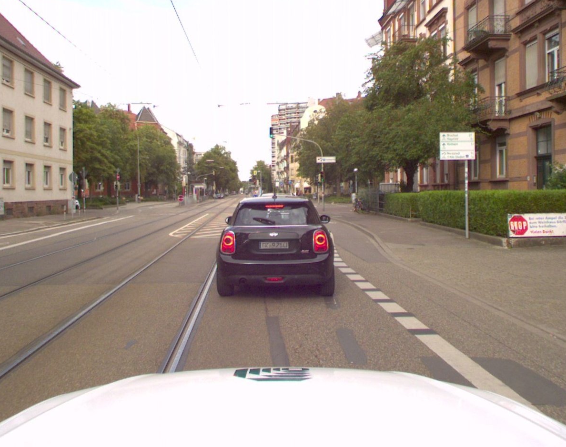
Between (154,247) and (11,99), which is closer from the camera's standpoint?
(154,247)

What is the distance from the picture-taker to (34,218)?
28722mm

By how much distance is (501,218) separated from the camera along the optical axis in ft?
37.7

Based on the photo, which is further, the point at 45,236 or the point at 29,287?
the point at 45,236

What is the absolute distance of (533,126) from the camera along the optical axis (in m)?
19.6

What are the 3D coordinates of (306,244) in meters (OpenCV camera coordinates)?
(0.30, 0.27, 6.35)

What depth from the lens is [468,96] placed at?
854 inches

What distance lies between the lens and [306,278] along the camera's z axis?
246 inches

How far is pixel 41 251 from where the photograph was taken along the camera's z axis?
12.6 metres

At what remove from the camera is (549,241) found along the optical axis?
37.4 feet

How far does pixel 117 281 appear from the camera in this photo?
8.22 meters

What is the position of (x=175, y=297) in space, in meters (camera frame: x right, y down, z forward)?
(-1.61, 1.07, 6.87)

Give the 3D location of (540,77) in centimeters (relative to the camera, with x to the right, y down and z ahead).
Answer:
(1044, -589, 1889)

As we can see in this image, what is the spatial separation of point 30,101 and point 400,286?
97.4 ft

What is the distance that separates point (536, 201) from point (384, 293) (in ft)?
21.5

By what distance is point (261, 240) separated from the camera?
20.8ft

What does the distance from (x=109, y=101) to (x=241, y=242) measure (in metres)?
76.5

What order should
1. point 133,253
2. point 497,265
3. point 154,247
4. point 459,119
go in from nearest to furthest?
point 497,265
point 133,253
point 154,247
point 459,119

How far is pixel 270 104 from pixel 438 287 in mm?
30668

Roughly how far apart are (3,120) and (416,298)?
27535mm

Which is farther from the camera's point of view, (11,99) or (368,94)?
(11,99)

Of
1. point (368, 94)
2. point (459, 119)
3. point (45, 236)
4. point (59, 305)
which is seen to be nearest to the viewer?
point (59, 305)

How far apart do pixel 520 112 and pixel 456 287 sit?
15.7 m
